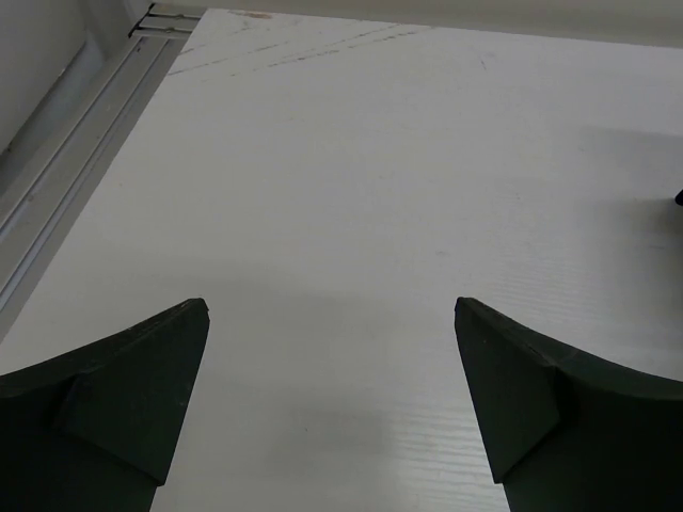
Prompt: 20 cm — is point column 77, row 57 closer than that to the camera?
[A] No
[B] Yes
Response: [A]

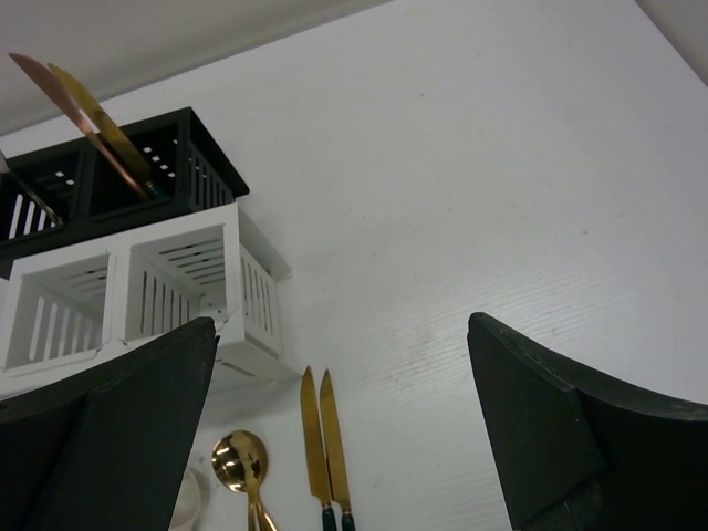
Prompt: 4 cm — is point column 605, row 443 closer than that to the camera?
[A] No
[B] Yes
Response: [A]

